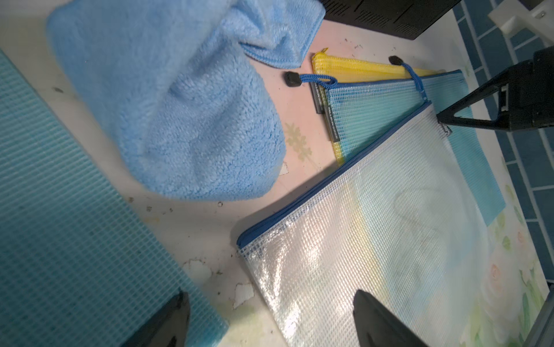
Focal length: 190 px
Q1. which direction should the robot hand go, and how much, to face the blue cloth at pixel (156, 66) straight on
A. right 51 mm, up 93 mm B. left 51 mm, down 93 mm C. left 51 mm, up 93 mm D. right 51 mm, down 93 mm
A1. C

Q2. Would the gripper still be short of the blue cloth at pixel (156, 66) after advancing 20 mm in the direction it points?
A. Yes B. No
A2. A

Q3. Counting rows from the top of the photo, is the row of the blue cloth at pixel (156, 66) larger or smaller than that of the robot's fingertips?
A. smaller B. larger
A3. A

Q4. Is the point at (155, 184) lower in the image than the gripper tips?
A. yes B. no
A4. B

